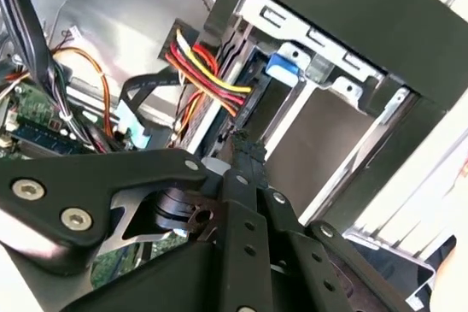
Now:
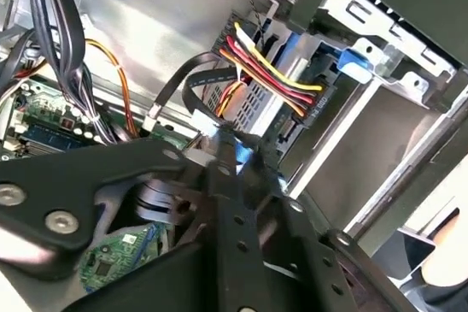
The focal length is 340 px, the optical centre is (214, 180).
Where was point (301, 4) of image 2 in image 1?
[216, 10]
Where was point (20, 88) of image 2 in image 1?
[13, 90]
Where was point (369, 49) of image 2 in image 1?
[295, 53]
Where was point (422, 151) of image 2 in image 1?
[359, 156]
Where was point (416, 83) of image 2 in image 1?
[349, 88]
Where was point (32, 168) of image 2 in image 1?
on the gripper
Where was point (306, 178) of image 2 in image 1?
hidden
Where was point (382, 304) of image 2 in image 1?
on the gripper
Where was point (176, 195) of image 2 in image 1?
moved
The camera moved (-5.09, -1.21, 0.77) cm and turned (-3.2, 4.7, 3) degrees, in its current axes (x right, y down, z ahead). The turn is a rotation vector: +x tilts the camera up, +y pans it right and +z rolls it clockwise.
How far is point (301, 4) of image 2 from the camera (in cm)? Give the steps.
Match in image 1: (216, 10)
Lens distortion: small
Corrected for the turn = (216, 10) rotated by (3.2, -4.7, -3) degrees = (178, -14)
Shift in x = 178 − 301 = -123 px
Pixels from centre = 178 − 214 = -36 px
Depth = (focal length × move right − pixels from centre × move ahead) ÷ shift = (340 × (-5.09) − (-36) × 0.77) ÷ (-123) = (-1730.6 − (-27.72)) ÷ (-123) = -1702.88 ÷ (-123) = 13.8 cm
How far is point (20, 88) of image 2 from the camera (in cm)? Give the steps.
Match in image 1: (13, 90)
Lens distortion: small
Corrected for the turn = (13, 90) rotated by (3.2, -4.7, -3) degrees = (-36, 76)
Shift in x = -36 − 20 = -56 px
Pixels from centre = -36 − 214 = -250 px
Depth = (focal length × move right − pixels from centre × move ahead) ÷ shift = (340 × (-5.09) − (-250) × 0.77) ÷ (-56) = (-1730.6 − (-192.5)) ÷ (-56) = -1538.1 ÷ (-56) = 27.5 cm
